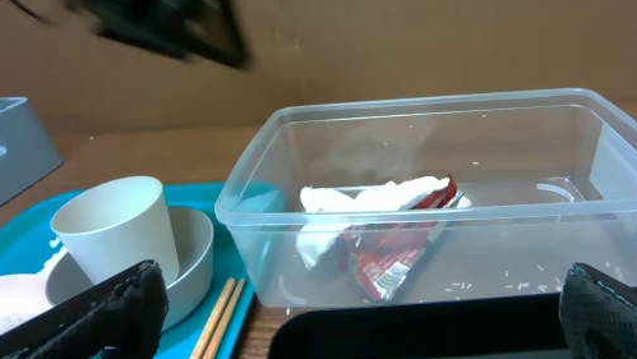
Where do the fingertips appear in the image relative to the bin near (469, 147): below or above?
below
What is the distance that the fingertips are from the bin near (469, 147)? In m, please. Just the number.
0.35
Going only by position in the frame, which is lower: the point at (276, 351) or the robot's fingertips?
the point at (276, 351)
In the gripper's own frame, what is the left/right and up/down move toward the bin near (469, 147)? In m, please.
right: 0.11, then down: 0.12
